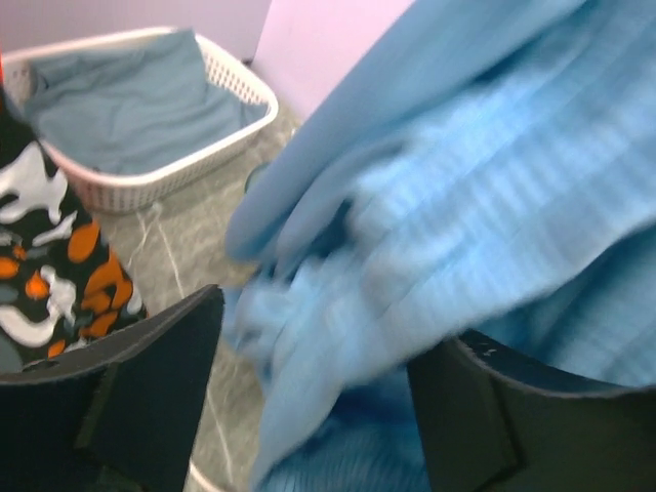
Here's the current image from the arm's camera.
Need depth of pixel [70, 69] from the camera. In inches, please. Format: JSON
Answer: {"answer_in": 20.8}
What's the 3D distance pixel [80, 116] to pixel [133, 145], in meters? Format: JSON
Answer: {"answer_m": 0.074}
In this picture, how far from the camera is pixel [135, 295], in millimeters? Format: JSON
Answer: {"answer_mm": 365}
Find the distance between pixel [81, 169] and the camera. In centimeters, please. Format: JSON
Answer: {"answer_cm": 42.3}
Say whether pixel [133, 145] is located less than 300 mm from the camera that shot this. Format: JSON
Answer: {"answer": false}
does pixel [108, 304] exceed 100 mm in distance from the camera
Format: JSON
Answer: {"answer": true}
